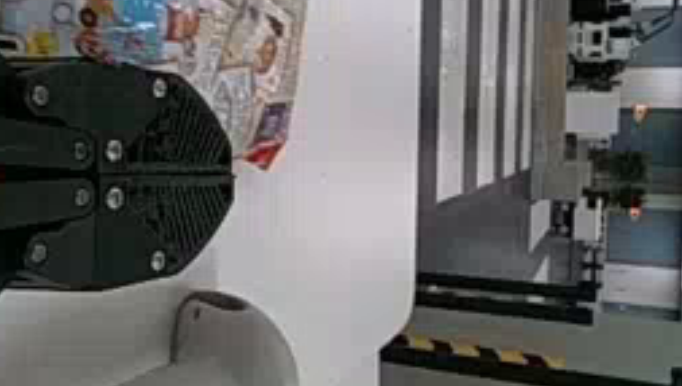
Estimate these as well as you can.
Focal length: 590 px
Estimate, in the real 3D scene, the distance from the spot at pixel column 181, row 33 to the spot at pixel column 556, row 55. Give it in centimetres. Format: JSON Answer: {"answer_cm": 739.2}
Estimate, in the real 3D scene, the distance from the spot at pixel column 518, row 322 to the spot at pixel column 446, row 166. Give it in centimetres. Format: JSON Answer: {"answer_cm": 118.5}
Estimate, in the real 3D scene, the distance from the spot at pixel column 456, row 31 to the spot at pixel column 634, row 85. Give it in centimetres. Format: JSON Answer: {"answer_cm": 1293.3}
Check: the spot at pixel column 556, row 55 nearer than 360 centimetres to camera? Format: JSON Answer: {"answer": false}
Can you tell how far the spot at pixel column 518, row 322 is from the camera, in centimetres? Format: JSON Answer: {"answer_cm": 244.0}
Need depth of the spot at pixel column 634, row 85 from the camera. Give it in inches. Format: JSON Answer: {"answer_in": 558.9}
